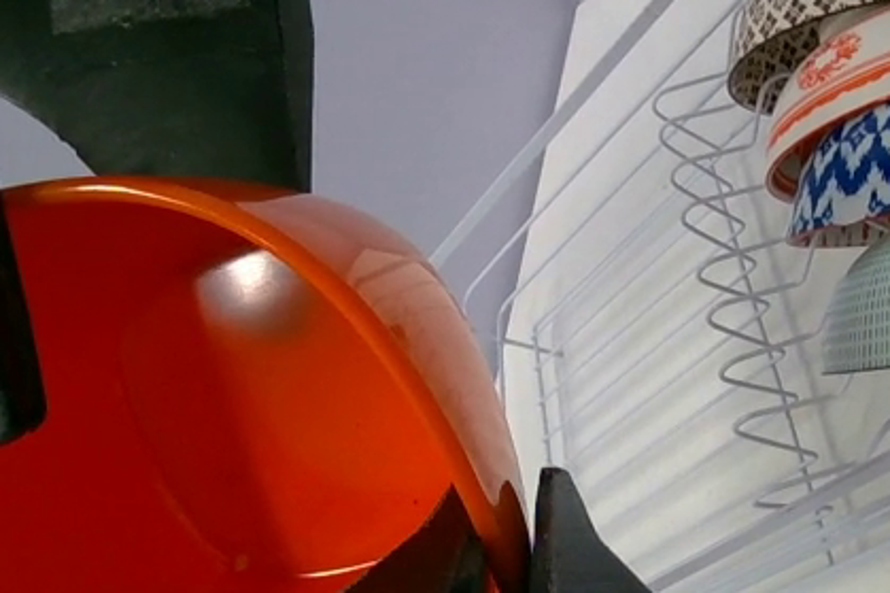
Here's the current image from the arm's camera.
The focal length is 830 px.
What left-right shift would put the TCP in line with the orange bowl located at x=270, y=390?
=> 53 mm to the left
In the direction the gripper is pointing, how far off is the orange bowl located at x=270, y=390?
=> approx. 25 mm
